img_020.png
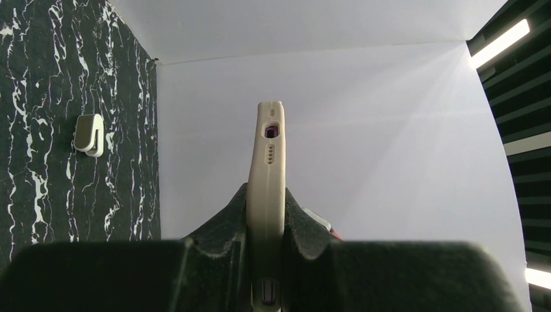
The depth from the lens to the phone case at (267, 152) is 11.1 centimetres.
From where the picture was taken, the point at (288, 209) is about 10.8 centimetres away.
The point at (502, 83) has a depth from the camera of 203.8 centimetres.
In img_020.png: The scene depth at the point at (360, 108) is 81.2 centimetres.
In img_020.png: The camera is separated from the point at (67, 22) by 43.4 centimetres.
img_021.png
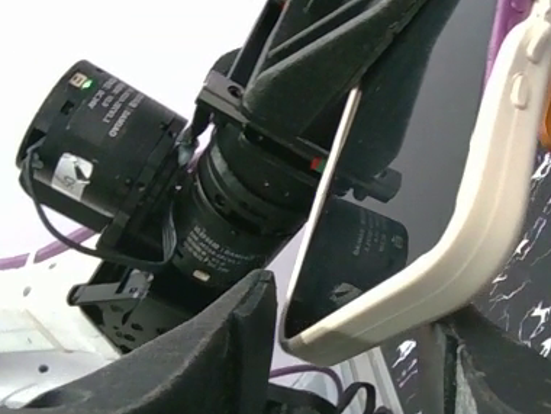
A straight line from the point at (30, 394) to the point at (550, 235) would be 42.8 centimetres long.
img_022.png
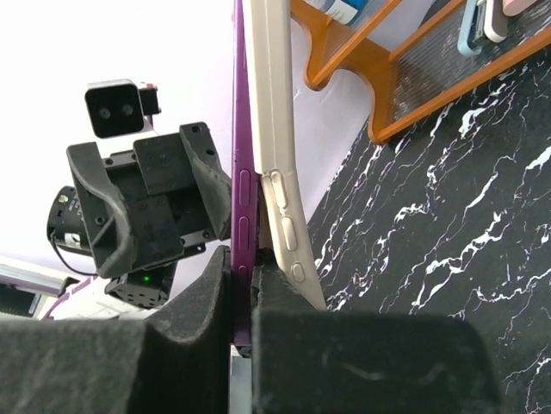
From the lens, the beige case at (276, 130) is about 9.7 centimetres away.
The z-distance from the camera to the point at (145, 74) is 64.9 centimetres.
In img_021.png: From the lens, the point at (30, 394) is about 46.5 centimetres away.
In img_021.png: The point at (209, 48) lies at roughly 67.0 centimetres from the camera.
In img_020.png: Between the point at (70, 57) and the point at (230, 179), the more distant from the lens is the point at (230, 179).
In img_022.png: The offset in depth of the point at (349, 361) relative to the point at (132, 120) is -27.8 centimetres.
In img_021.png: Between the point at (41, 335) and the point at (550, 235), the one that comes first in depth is the point at (41, 335).
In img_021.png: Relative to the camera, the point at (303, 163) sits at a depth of 21.6 centimetres.
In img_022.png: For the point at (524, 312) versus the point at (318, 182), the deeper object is the point at (318, 182).
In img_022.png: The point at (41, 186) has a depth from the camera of 70.7 centimetres.
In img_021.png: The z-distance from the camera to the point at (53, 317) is 37.4 centimetres.
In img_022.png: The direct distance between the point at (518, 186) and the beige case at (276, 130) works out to 38.2 centimetres.
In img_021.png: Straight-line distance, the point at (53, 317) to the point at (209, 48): 37.6 centimetres.
